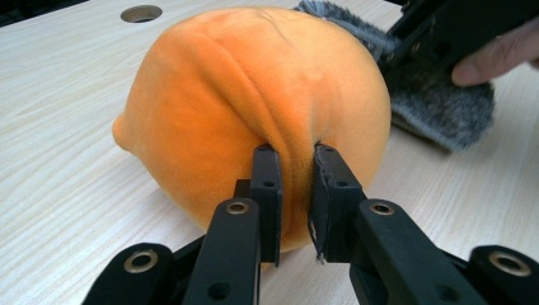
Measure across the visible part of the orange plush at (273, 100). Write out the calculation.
True span ≈ 11.1 cm
Endpoints: (174, 200), (344, 30)
Span in the image = √((344 - 174)² + (200 - 30)²) = 240 px
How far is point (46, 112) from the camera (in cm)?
22.6
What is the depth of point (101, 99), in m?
0.237
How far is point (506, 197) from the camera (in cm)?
18.5
